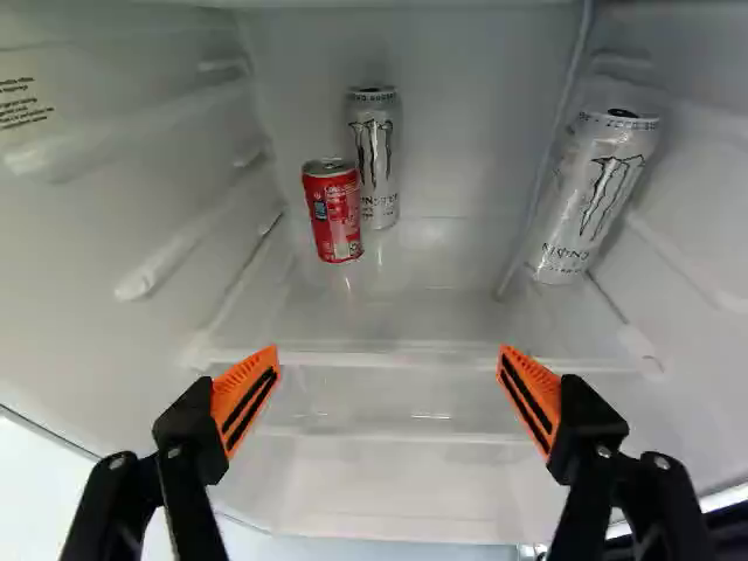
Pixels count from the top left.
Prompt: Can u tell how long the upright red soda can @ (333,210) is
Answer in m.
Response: 0.107 meters

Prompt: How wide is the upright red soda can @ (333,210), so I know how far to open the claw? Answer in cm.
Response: 5.1 centimeters

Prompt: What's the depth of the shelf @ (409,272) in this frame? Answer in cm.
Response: 49.7 centimeters

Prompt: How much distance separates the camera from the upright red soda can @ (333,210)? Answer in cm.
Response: 27.7 centimeters

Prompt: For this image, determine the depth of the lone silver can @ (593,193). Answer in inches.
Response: 8.7 inches

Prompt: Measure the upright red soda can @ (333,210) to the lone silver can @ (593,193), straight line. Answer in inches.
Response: 8.9 inches

